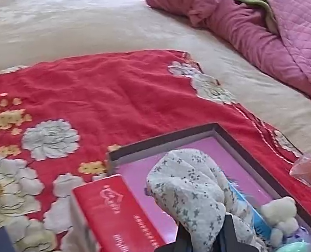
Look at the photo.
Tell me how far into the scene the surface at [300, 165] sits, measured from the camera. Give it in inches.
6.5 inches

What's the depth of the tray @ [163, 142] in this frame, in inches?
18.4 inches

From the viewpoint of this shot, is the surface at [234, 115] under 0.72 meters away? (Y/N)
Y

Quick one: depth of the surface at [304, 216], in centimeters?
36.1 centimeters

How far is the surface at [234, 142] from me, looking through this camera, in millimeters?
476 millimeters

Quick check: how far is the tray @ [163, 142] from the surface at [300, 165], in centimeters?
31.3 centimeters

